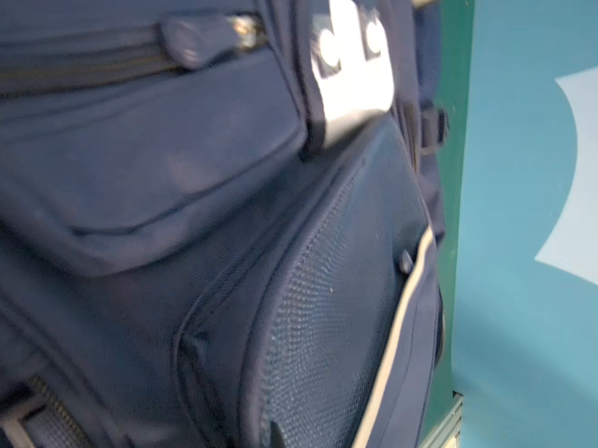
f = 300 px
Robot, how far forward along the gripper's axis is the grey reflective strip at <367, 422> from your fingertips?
2.6 centimetres
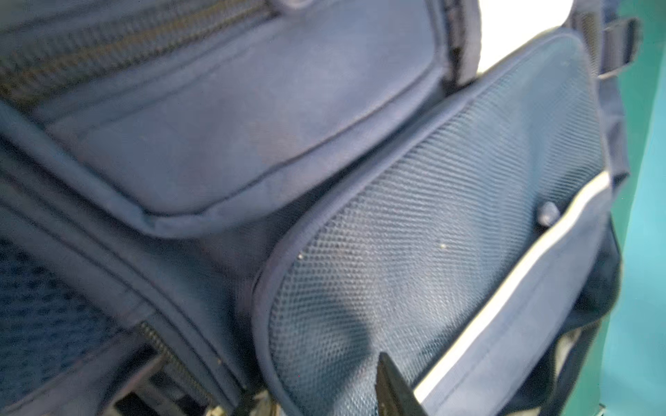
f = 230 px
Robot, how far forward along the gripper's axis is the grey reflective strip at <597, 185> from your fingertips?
6.5 centimetres
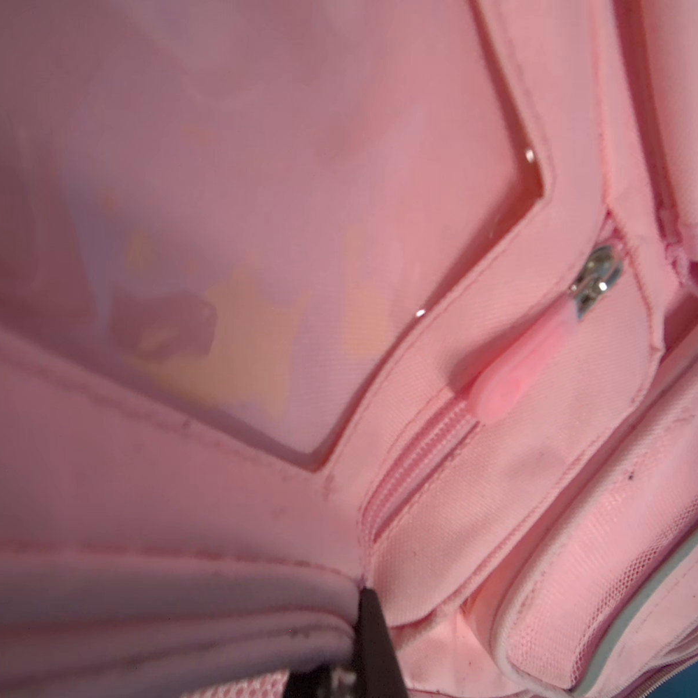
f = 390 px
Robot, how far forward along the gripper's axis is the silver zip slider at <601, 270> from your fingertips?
2.1 centimetres
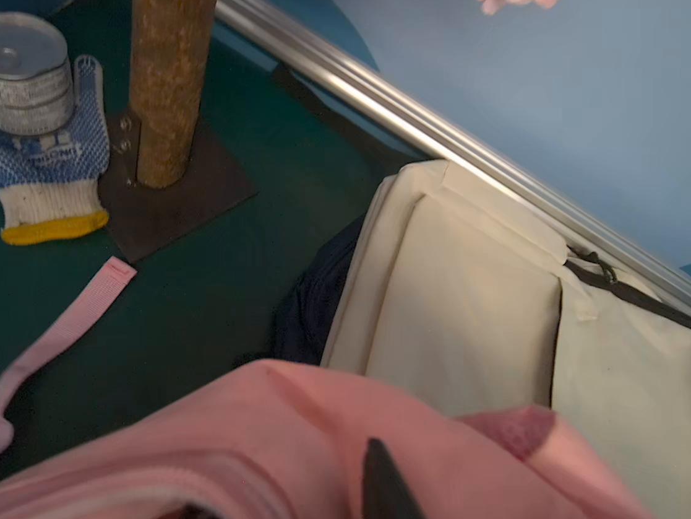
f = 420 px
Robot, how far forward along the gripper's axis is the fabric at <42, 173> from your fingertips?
23.7 centimetres
